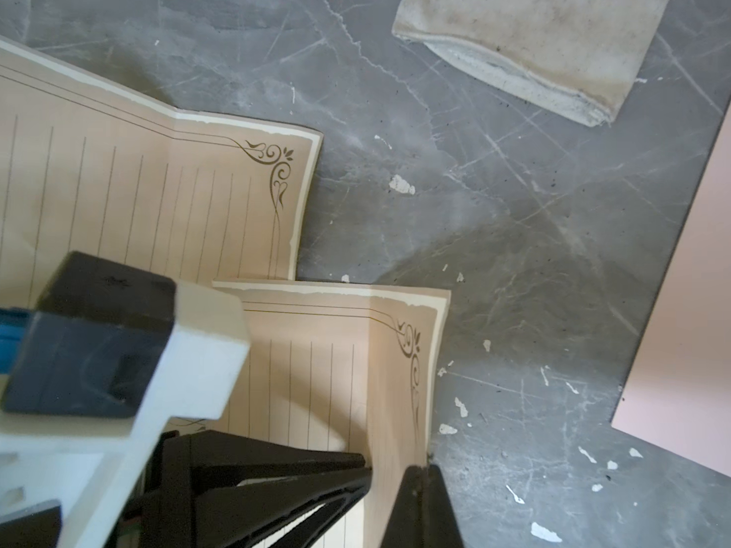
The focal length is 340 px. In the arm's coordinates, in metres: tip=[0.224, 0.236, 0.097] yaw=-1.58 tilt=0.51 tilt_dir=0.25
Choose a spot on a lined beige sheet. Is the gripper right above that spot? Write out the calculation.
Lined beige sheet: pixel (65, 163)
Going straight down, the gripper lands at: (441, 396)
Error right in the picture ~ -0.208 m
Error up in the picture ~ 0.120 m
Picture right, in the arm's axes = (cos(yaw), sin(yaw)) = (cos(-1.58), sin(-1.58)) = (-0.009, -1.000)
Picture up, in the arm's axes = (-sin(yaw), cos(yaw)) = (1.000, -0.009)
Move = error right * picture right + error up * picture up = -0.208 * (-0.009, -1.000) + 0.120 * (1.000, -0.009) = (0.122, 0.207) m
Goal = tip + move = (0.224, 0.236) + (0.122, 0.207) = (0.346, 0.443) m
Distance to move = sqrt(0.122**2 + 0.207**2) = 0.240 m
Lined up (within 0.02 m)? 0.240 >= 0.02, so no
